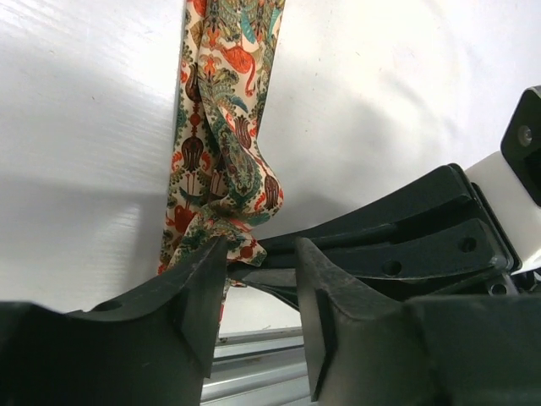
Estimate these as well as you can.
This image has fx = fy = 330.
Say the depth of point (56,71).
0.127 m
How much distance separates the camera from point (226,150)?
0.164 m
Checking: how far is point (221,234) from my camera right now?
0.161 m
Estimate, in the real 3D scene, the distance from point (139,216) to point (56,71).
0.072 m
